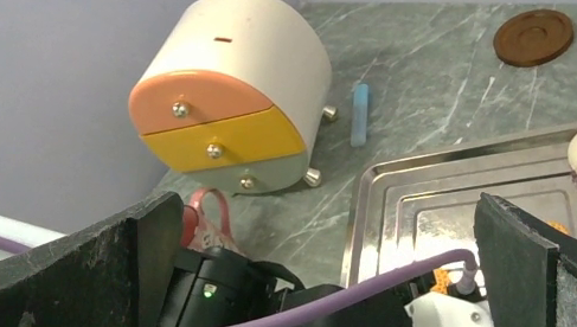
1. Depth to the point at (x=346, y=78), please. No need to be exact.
roughly 867 millimeters
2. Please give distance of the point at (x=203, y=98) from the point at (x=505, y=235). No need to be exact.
roughly 542 millimeters
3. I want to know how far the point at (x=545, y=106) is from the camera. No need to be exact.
roughly 623 millimeters
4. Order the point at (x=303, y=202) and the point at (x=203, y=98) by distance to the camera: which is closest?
the point at (x=203, y=98)
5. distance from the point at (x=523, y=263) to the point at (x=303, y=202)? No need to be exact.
roughly 638 millimeters
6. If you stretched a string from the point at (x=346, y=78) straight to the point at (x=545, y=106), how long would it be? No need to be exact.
roughly 342 millimeters
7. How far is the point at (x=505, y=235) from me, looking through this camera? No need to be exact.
roughly 116 millimeters
